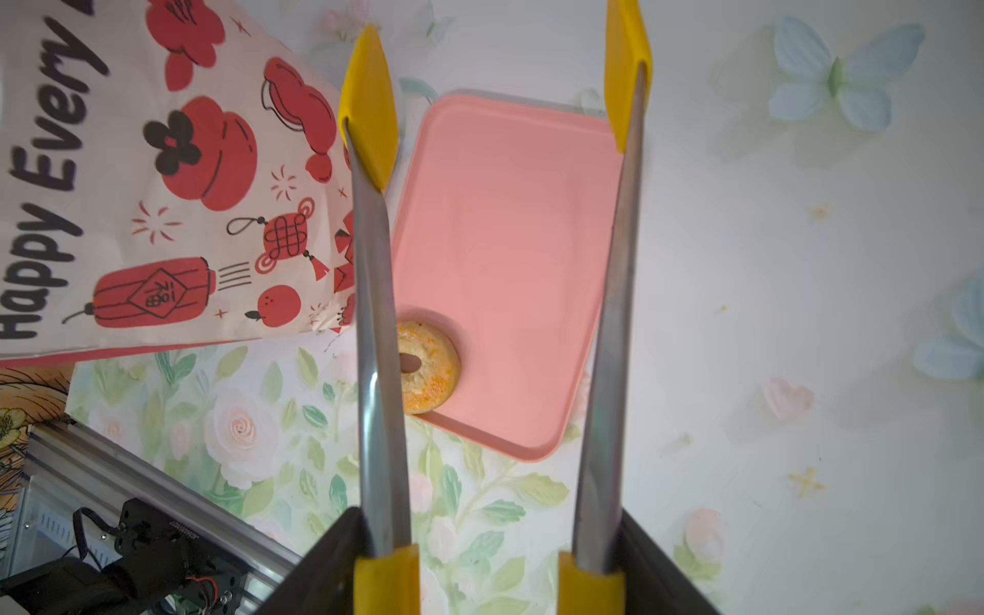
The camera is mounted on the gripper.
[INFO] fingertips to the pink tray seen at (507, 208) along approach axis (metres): 0.288
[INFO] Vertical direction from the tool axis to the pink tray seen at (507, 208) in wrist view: up
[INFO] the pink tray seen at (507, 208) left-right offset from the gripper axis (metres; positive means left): -0.021
